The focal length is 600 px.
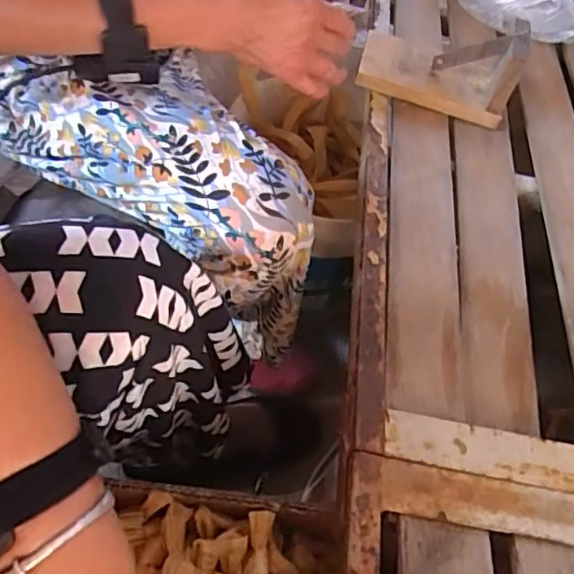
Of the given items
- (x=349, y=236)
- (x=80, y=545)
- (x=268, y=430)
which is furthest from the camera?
(x=268, y=430)

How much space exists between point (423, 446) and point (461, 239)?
7.41 inches

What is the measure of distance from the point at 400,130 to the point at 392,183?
0.083m

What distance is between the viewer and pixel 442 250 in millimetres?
516

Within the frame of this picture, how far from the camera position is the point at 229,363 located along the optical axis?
0.536 metres

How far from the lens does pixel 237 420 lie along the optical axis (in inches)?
28.91

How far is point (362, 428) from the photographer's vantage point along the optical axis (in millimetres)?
425

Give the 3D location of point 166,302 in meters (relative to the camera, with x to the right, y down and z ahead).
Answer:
(-0.077, 0.008, 0.384)

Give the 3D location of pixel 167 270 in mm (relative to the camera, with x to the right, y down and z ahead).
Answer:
(-77, -12, 389)

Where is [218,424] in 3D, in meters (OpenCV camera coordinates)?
(-0.061, 0.119, 0.548)

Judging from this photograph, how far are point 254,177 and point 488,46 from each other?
1.084 ft

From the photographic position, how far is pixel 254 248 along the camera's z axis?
439 mm

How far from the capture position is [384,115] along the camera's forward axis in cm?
60.6

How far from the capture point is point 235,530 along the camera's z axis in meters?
0.473

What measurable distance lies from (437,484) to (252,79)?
524 millimetres

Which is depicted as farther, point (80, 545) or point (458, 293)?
point (458, 293)

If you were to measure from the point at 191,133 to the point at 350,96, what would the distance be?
15.36 inches

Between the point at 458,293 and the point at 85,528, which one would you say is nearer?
the point at 85,528

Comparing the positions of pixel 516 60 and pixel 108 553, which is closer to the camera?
pixel 108 553

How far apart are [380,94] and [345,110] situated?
0.604 ft

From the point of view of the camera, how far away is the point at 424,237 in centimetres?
52.2

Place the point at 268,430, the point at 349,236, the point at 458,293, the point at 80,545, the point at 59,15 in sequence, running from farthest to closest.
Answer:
1. the point at 268,430
2. the point at 349,236
3. the point at 458,293
4. the point at 59,15
5. the point at 80,545

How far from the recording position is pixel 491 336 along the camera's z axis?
1.593ft
